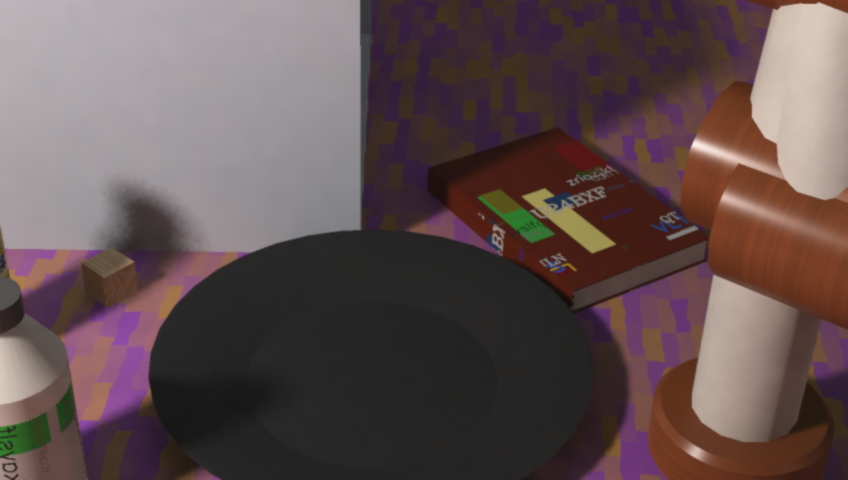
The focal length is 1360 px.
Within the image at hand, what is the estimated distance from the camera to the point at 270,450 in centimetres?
76.6

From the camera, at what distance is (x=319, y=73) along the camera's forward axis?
85.7cm

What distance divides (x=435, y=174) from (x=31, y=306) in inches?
11.71

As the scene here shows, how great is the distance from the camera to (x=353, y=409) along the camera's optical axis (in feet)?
2.627

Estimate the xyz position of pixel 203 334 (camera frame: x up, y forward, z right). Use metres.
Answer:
(-0.058, 0.838, -0.136)

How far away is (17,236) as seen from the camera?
3.038ft

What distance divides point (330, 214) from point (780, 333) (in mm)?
336

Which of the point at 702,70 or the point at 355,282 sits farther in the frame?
the point at 702,70

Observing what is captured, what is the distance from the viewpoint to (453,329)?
0.865 m

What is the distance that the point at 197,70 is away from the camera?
855 millimetres

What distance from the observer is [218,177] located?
90.0 cm

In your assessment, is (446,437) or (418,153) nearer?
(446,437)

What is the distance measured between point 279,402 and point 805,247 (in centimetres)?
32.7

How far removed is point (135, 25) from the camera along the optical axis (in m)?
0.837

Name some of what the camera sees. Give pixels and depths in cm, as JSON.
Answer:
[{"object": "book", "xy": [567, 217], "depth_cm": 94.4}, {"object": "cube", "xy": [109, 277], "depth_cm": 87.0}]

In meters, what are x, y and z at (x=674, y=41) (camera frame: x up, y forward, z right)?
(0.177, 1.216, 0.224)

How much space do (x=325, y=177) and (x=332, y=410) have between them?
174 mm

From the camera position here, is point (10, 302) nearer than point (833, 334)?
Yes
